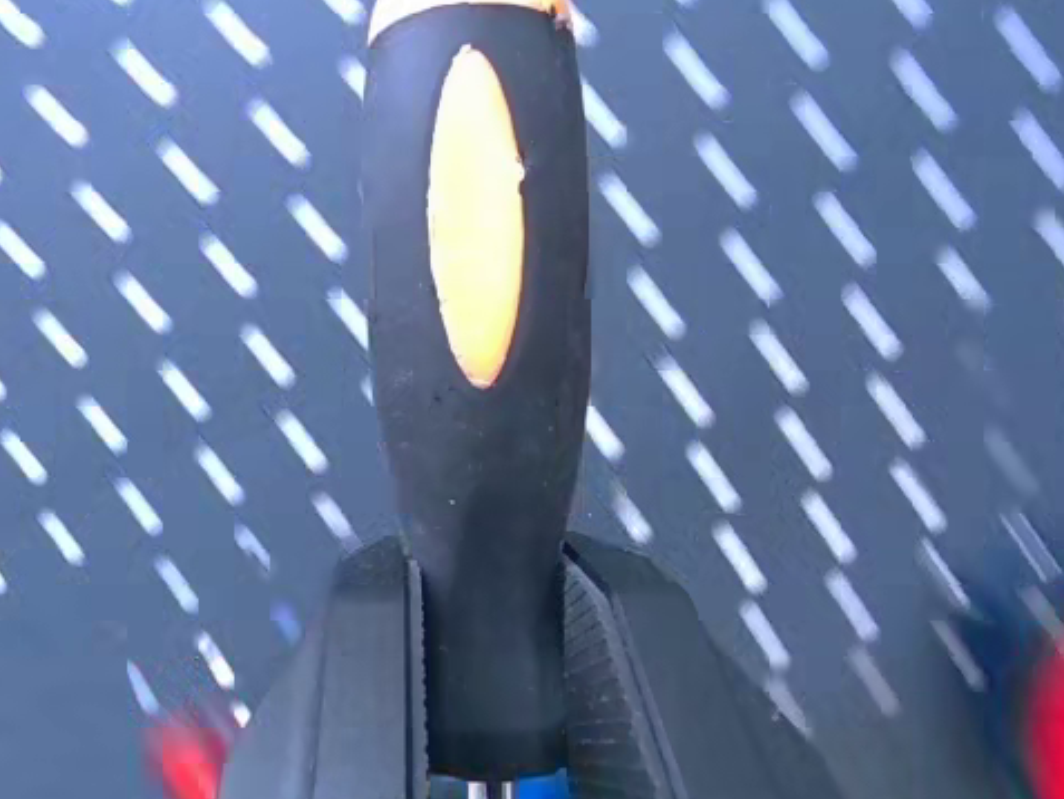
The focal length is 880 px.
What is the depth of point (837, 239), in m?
0.16
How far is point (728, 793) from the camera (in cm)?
6.2
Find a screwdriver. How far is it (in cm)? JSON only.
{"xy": [474, 126], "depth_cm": 7.6}
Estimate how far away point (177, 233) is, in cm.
16.7
